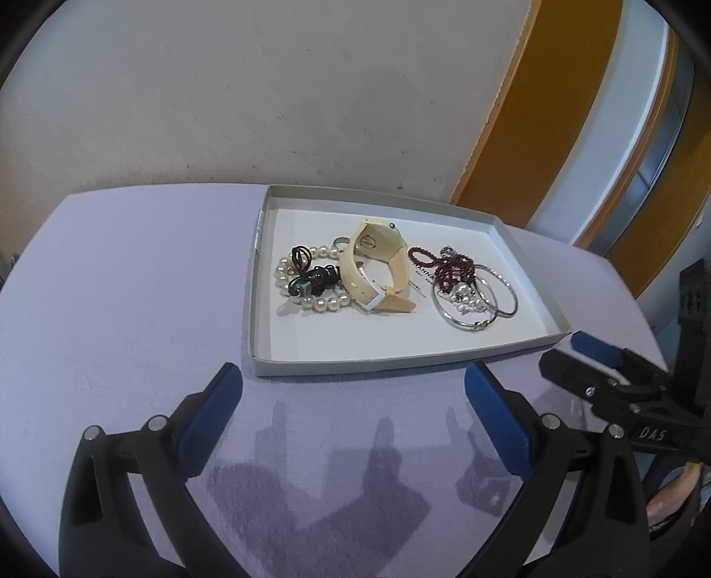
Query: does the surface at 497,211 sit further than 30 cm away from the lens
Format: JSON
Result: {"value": true}
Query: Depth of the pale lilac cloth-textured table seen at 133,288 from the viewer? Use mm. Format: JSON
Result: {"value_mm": 174}
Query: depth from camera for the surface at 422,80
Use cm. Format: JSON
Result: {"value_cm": 23.8}
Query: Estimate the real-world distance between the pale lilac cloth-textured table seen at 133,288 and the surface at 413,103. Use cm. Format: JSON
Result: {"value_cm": 34.8}
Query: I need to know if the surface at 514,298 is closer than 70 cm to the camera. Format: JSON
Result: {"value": true}
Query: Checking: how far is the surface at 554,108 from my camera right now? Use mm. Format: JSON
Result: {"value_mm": 234}
